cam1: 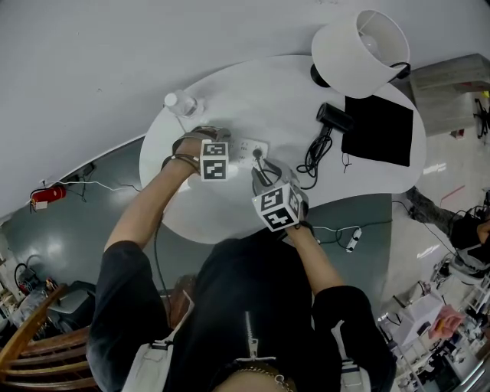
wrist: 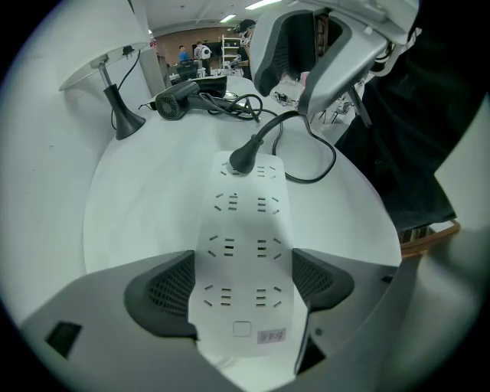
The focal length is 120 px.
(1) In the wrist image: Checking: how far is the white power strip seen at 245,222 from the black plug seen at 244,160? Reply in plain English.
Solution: Measured in 3D, the distance from the white power strip seen at 245,222 to the black plug seen at 244,160 is 6.3 cm.
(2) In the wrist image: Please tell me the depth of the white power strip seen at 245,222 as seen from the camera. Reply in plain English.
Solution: Relative to the camera, the white power strip seen at 245,222 sits at a depth of 10.6 cm.
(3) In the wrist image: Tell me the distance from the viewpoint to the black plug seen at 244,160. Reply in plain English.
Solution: From the look of it, the black plug seen at 244,160 is 11.7 cm from the camera.
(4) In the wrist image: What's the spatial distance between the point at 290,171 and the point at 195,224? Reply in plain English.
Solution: A straight line from the point at 290,171 to the point at 195,224 would be 15.6 cm long.
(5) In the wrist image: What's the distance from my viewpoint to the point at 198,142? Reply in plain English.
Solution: From the look of it, the point at 198,142 is 18.9 cm from the camera.
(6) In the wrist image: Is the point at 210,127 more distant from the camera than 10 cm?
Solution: yes
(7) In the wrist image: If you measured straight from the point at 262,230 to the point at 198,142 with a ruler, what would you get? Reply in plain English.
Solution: The distance separating the point at 262,230 and the point at 198,142 is roughly 18.3 cm.
